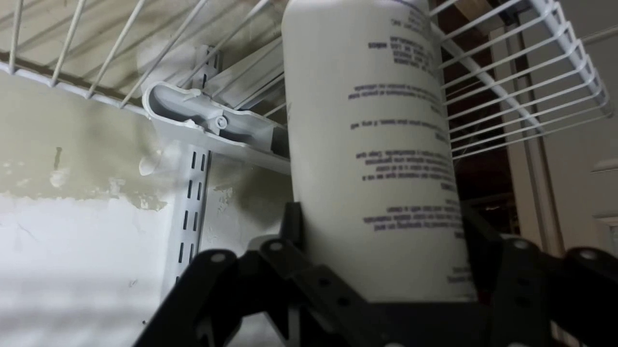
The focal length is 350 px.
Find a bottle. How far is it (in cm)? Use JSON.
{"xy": [374, 186], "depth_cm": 12.9}
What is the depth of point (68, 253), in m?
0.30
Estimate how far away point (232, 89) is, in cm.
28.1
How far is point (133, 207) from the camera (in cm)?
33.5
